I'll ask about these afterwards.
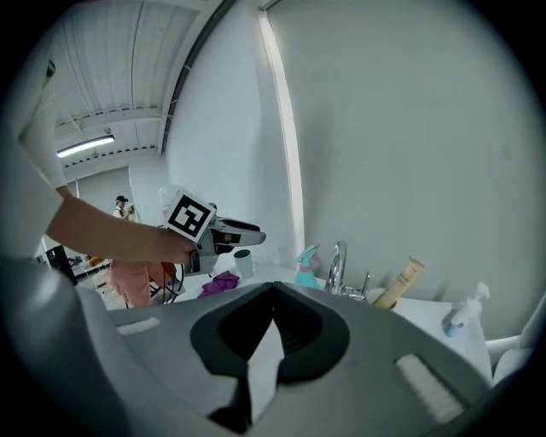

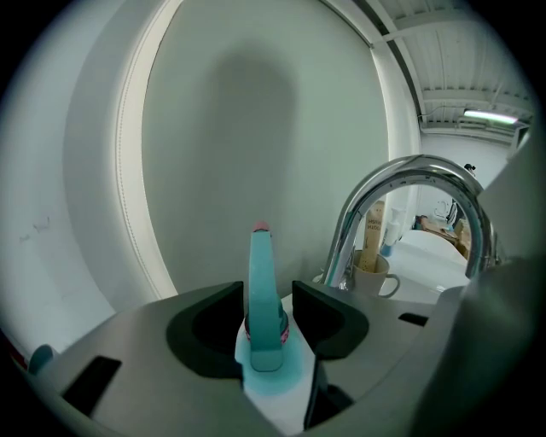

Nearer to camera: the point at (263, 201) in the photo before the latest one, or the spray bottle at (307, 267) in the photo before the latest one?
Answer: The spray bottle at (307, 267) in the photo before the latest one is closest.
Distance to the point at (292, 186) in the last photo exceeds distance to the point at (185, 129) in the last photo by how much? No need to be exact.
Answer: About 0.15 m.
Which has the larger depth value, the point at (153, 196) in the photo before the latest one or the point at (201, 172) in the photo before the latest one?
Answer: The point at (153, 196) in the photo before the latest one, by depth.
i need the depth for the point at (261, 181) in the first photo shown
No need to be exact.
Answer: I'd estimate 0.51 m.
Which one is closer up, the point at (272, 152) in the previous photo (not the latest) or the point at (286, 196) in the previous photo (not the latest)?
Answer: The nearer one is the point at (272, 152) in the previous photo (not the latest).
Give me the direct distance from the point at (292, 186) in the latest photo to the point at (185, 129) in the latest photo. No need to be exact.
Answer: Roughly 0.27 m in a straight line.
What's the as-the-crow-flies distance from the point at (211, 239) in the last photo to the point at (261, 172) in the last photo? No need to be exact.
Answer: The distance is about 0.18 m.
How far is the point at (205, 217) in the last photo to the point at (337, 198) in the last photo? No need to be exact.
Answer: ~0.43 m
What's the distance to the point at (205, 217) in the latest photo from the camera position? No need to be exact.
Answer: Roughly 0.25 m from the viewpoint.
